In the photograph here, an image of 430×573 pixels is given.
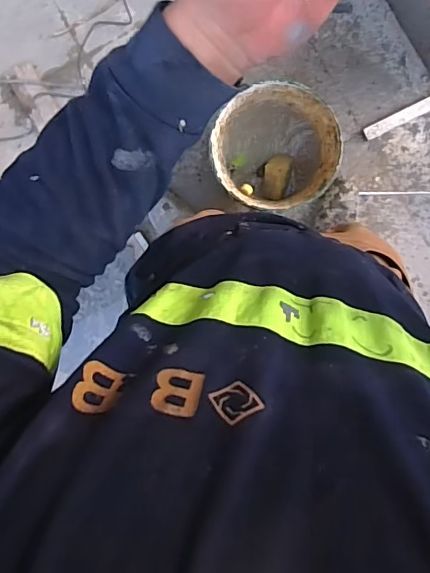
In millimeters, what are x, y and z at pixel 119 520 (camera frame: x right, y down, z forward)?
(-33, 78, 208)

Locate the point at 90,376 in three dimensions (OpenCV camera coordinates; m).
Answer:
(-0.062, 0.039, 0.274)

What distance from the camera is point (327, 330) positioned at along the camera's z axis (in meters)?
0.321

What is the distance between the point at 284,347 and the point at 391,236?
45.11 inches

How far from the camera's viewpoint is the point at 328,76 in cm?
124.7

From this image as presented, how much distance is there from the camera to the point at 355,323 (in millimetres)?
336

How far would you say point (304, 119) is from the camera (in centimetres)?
114.4

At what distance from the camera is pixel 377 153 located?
1.299 meters

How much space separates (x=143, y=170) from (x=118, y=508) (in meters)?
0.164

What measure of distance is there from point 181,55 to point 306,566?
0.221 m

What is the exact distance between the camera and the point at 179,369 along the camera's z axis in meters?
0.277

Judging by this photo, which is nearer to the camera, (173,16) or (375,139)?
(173,16)

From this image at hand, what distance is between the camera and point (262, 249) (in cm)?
41.5

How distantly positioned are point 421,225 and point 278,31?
1.257m

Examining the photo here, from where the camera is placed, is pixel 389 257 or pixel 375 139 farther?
pixel 375 139

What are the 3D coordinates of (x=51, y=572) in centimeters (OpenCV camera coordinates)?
(-5.3, 8.8, 19.6)

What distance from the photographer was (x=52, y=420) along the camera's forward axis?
0.806ft

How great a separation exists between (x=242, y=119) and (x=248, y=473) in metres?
1.056

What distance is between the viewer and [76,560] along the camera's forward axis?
0.654 feet

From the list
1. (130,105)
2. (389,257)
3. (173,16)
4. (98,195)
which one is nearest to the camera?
(173,16)

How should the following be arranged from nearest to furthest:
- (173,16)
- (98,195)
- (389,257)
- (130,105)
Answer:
(173,16) → (130,105) → (98,195) → (389,257)

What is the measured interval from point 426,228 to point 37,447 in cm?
132.4

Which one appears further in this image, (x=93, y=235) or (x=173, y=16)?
(x=93, y=235)
